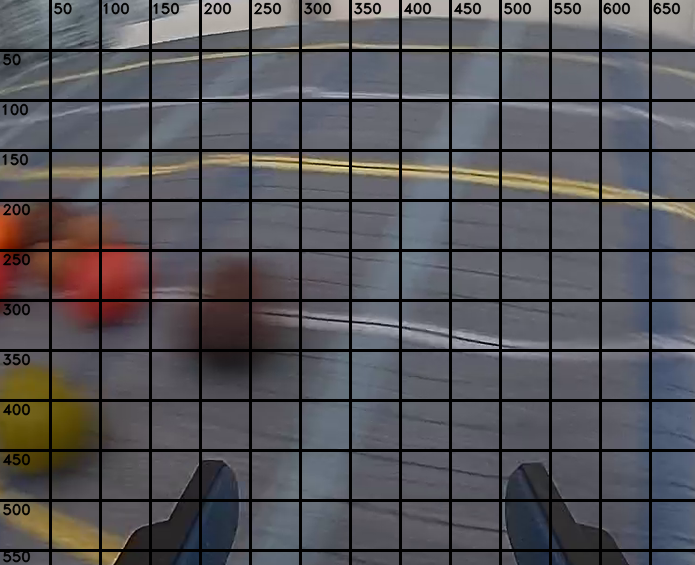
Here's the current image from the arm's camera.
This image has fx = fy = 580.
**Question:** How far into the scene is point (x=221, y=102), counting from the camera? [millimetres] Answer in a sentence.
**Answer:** Its depth is about 415 millimeters.

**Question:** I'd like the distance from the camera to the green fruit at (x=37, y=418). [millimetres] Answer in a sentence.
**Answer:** The depth is 165 millimeters.

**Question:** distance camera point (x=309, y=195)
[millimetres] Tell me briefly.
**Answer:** Estimated at 292 millimeters.

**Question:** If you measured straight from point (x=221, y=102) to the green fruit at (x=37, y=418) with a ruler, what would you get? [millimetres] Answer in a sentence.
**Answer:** It comes to 308 millimeters.

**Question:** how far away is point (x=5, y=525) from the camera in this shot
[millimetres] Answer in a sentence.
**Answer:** The camera is 163 millimeters from point (x=5, y=525).

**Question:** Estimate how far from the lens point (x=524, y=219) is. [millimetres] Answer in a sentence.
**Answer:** Point (x=524, y=219) sits about 254 millimeters away.

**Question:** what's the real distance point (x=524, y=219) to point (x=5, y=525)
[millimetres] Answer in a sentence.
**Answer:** It comes to 246 millimeters.

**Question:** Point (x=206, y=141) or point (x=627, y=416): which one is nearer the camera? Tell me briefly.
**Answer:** Closer: point (x=627, y=416)

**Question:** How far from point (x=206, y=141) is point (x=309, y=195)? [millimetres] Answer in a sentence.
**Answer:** That's roughly 112 millimeters.

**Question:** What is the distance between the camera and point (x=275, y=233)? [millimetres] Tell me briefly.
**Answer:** Depth: 269 millimeters.

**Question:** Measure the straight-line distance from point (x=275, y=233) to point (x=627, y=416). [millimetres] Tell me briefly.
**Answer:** 173 millimeters or so.

